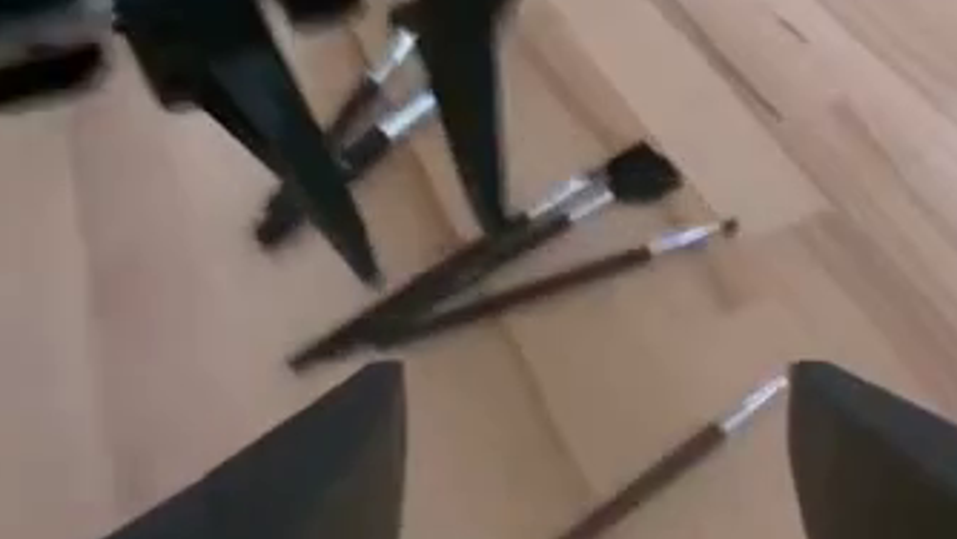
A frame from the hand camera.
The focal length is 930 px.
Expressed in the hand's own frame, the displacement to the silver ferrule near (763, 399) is 2.7 in to the right, 3.9 in down and 6.7 in forward.
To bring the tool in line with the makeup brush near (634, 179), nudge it right.
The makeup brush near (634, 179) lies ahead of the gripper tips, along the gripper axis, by 10.2 in.
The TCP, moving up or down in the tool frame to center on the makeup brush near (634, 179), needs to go 2.0 in down.
